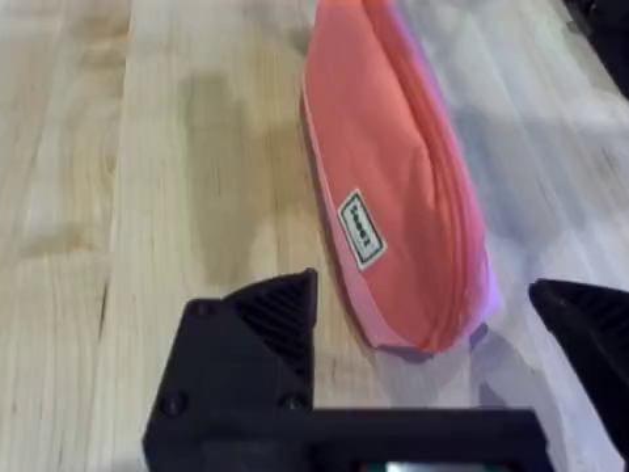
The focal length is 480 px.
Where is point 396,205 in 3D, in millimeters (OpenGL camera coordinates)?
(38, 14, -220)

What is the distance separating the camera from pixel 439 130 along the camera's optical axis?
0.21 m

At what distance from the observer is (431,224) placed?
202 mm

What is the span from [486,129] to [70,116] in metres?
0.28

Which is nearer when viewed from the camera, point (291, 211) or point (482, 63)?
point (291, 211)

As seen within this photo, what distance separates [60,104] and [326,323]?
0.22m

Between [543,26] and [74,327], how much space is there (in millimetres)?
415

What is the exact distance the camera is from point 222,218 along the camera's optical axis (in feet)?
0.92

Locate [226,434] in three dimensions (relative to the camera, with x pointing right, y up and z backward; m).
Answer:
(-0.019, -0.043, -0.103)

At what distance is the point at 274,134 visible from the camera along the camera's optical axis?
0.32 meters

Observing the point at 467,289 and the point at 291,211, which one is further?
the point at 291,211

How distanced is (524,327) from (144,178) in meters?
0.23

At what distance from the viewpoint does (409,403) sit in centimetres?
23.7

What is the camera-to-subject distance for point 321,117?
10.60 inches

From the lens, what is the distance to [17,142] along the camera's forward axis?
11.54 inches

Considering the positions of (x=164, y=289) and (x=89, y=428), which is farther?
(x=164, y=289)

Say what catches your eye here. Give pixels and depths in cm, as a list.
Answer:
- bag (396, 223): 22.0 cm

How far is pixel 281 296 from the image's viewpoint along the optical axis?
0.16 meters
